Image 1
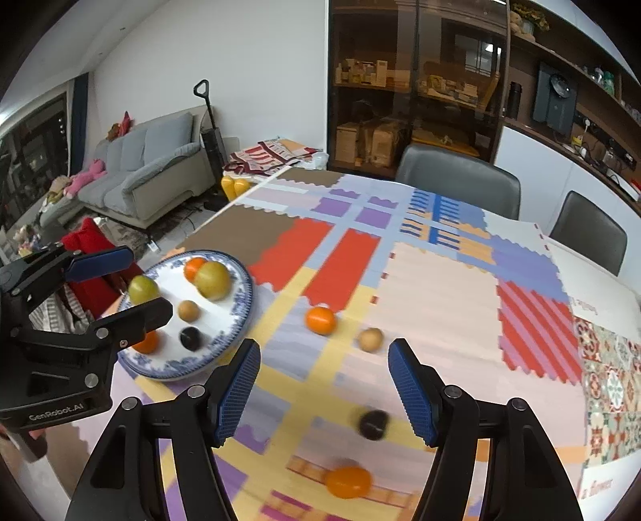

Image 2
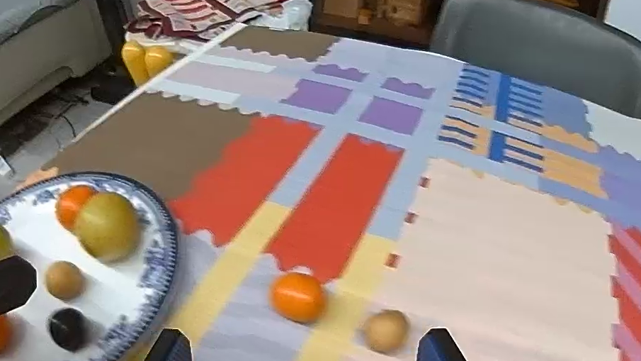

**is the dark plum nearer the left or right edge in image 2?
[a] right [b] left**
[b] left

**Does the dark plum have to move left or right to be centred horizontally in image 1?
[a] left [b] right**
[b] right

